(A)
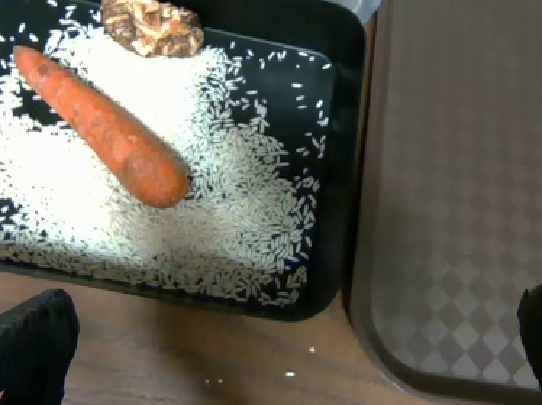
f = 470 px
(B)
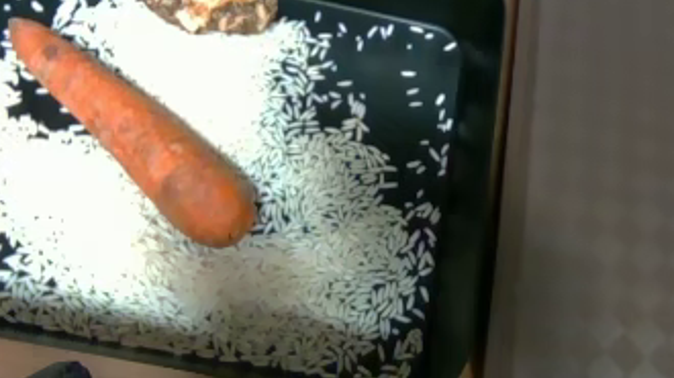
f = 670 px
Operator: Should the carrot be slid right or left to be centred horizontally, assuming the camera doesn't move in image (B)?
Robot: right
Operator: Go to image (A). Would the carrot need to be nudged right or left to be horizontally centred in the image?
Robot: right
